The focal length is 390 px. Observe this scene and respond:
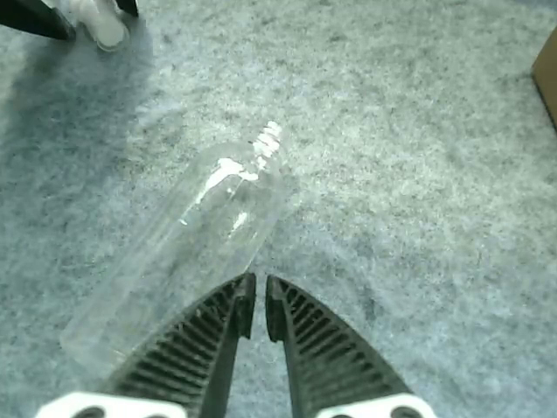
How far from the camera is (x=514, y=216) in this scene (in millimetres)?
168

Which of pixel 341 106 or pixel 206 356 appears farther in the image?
pixel 341 106

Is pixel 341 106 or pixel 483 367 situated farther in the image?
pixel 341 106

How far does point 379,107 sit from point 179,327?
0.146 m

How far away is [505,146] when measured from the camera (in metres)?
0.181

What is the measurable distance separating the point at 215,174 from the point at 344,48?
9.8 centimetres

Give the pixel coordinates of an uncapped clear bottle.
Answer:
(188,236)

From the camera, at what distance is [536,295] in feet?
0.510

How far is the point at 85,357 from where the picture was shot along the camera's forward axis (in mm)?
164

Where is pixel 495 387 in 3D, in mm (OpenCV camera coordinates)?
(81, 67, 145)

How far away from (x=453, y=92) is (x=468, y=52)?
0.028 m

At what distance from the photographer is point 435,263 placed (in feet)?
0.538

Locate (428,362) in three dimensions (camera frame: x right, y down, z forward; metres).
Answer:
(0.058, 0.059, 0.150)

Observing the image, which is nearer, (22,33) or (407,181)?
(407,181)

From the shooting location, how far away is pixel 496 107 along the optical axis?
0.620 feet

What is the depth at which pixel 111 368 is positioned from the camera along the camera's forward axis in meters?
0.162

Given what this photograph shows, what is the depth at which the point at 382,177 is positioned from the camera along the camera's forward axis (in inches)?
7.13

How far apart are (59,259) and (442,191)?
0.575 ft
